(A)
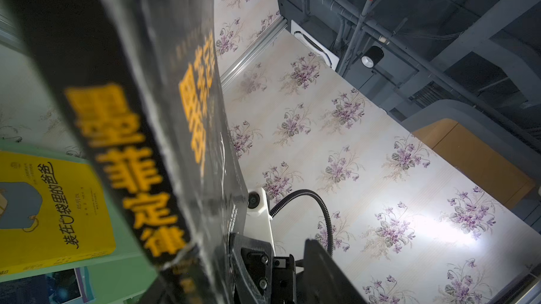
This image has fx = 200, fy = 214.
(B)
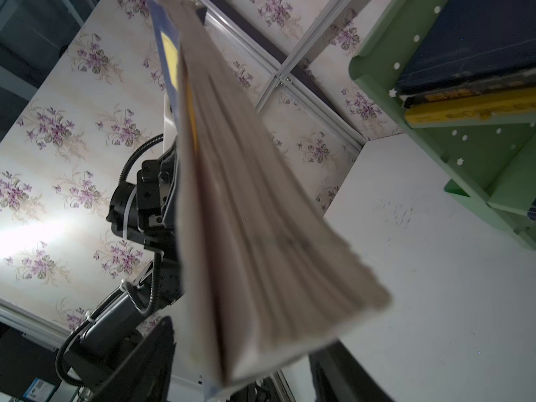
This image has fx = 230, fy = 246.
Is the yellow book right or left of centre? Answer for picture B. Right
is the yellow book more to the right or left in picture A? Left
